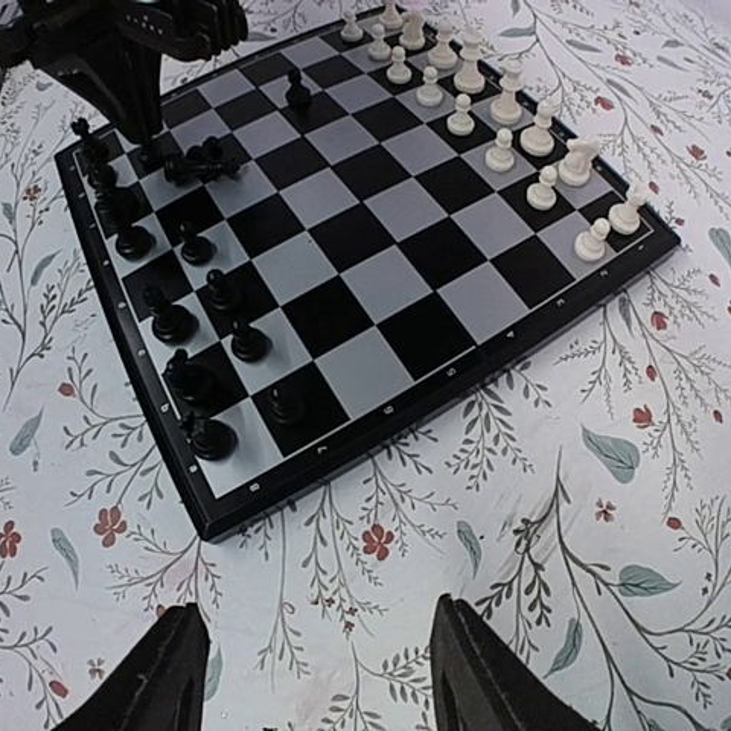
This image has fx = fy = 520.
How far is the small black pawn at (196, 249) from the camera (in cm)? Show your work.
Real size ≈ 2.0 cm
Edges: (180, 233), (208, 261)
Apparent size = √((208 - 180)² + (261 - 233)²) = 40 px
Depth = focal length × real size / apparent size = 520 × 2.0 / 40 = 26.0 cm
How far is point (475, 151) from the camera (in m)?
0.261
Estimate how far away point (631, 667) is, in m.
0.167
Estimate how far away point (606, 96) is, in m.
0.294
